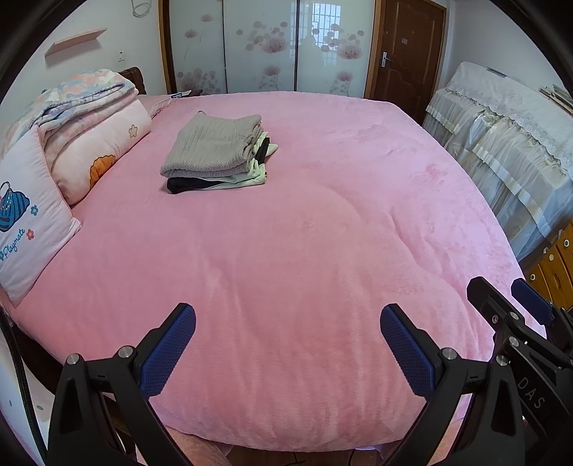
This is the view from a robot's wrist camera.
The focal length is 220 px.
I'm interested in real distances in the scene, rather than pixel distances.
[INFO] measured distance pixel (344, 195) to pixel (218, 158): 31.7 cm.
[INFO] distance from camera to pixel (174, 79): 164.4 cm.
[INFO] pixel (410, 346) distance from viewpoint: 7.5 cm.
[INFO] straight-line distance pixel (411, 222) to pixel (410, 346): 46.0 cm.
